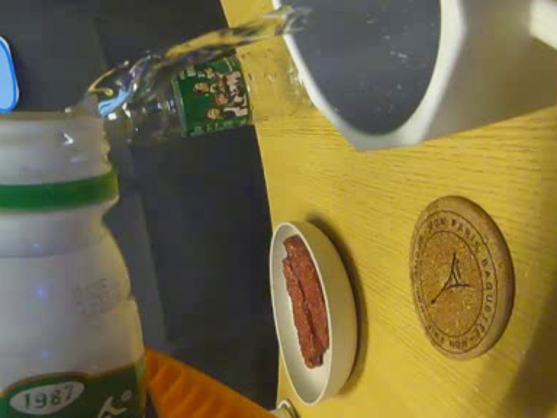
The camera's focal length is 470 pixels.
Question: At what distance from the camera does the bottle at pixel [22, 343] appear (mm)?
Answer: 76

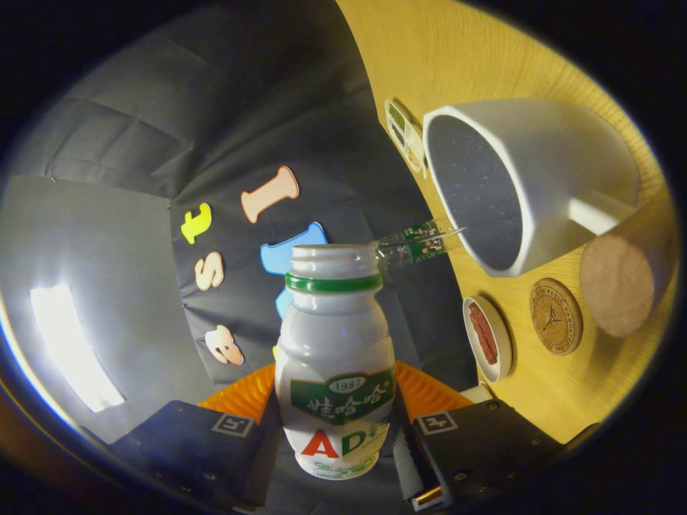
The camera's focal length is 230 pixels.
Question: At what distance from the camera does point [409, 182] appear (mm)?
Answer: 713

